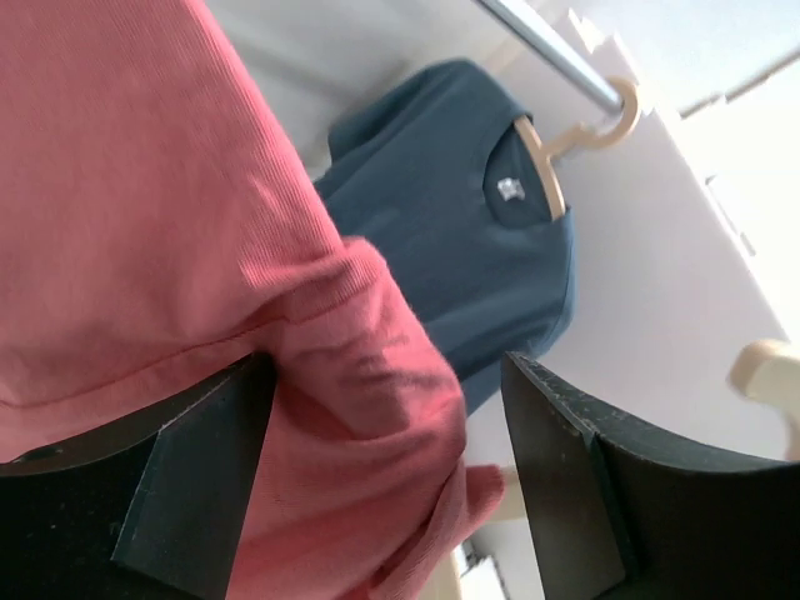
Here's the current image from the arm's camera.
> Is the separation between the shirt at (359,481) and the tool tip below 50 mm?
yes
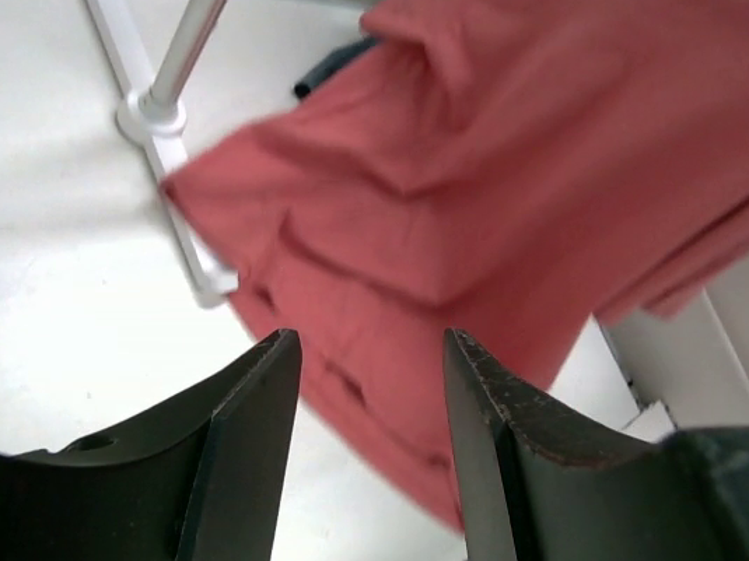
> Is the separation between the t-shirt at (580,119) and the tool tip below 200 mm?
no
